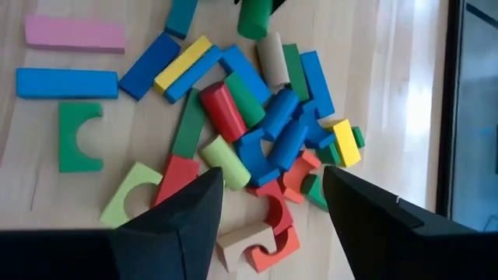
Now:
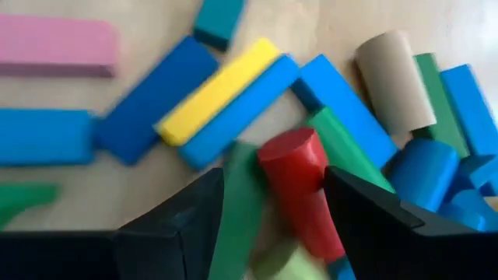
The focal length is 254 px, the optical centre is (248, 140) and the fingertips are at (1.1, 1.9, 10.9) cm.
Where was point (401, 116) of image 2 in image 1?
[273, 77]
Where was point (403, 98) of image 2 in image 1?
[274, 68]
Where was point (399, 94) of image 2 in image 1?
[272, 66]
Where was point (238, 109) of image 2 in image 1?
[192, 72]
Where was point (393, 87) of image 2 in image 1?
[269, 63]
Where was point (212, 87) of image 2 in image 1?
[179, 60]
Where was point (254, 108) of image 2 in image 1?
[200, 72]
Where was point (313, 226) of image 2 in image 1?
[226, 127]
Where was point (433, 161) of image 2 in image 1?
[286, 100]
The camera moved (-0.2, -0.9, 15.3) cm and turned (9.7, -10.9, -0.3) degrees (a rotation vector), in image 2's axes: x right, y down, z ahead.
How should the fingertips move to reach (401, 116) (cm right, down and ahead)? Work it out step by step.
Same point in image 1: (273, 77)
Lens distortion: small
Without the rotation = (273, 77) rotated by (-9.7, 10.9, 0.3) degrees = (322, 120)
Disparity in x = 322 - 401 = -79 px
Pixels from centre = 322 - 248 = 74 px
Depth = (focal length * move right - pixels from centre * move ahead) / disparity = (254 * (-0.2) - 74 * 15.3) / (-79) = (-50.8 - 1132.2) / (-79) = -1183 / (-79) = 15.0 cm
Right of the camera = (x - centre x) * depth / focal length = (401 - 248) * 15.0 / 254 = 9.0 cm
Down from the camera = (y - centre y) * depth / focal length = (116 - 140) * 15.0 / 254 = -1.4 cm
Offset = (right, down, depth) - fingertips = (9.0, -1.4, 15.0) - (1.1, 1.9, 10.9) = (7.9, -3.3, 4.1) cm
Between the fingers? no
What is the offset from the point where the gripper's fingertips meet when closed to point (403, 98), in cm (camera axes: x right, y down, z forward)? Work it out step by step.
Same point in image 1: (274, 68)
Lens distortion: small
Without the rotation = (274, 68) rotated by (-9.7, 10.9, 0.3) degrees = (323, 111)
Disparity in x = 323 - 403 = -80 px
Pixels from centre = 323 - 248 = 75 px
Depth = (focal length * move right - pixels from centre * move ahead) / disparity = (254 * (-0.2) - 75 * 15.3) / (-80) = (-50.8 - 1147.5) / (-80) = -1198.3 / (-80) = 15.0 cm
Right of the camera = (x - centre x) * depth / focal length = (403 - 248) * 15.0 / 254 = 9.2 cm
Down from the camera = (y - centre y) * depth / focal length = (98 - 140) * 15.0 / 254 = -2.5 cm
Offset = (right, down, depth) - fingertips = (9.2, -2.5, 15.0) - (1.1, 1.9, 10.9) = (8.1, -4.4, 4.1) cm
Between the fingers? no
